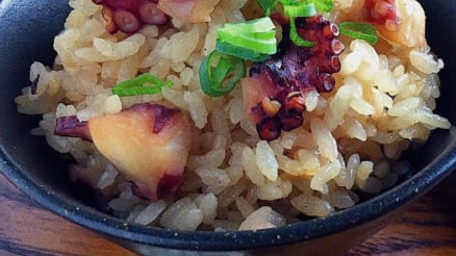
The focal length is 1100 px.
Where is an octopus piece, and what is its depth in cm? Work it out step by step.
Location: (140, 145)
Edges: (60, 117), (185, 161)
Size in pixels = √((185 − 60)² + (161 − 117)²) = 133 px
Physical size ≈ 3.0 cm
Distance = focal length × physical size / size in pixels = 1100 × 3.0 / 133 = 24.8 cm
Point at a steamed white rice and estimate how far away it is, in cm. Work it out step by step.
Location: (223, 130)
Edges: (17, 99), (445, 127)
Size in pixels = √((445 − 17)² + (127 − 99)²) = 429 px
Physical size ≈ 10.2 cm
Distance = focal length × physical size / size in pixels = 1100 × 10.2 / 429 = 26.2 cm
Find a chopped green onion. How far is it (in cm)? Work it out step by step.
Location: (141, 85)
Edges: (111, 90), (172, 82)
Size in pixels = √((172 − 111)² + (90 − 82)²) = 62 px
Physical size ≈ 1.4 cm
Distance = focal length × physical size / size in pixels = 1100 × 1.4 / 62 = 24.8 cm
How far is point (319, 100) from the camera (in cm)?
25.6
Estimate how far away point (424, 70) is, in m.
0.273
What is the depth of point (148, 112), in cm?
25.0
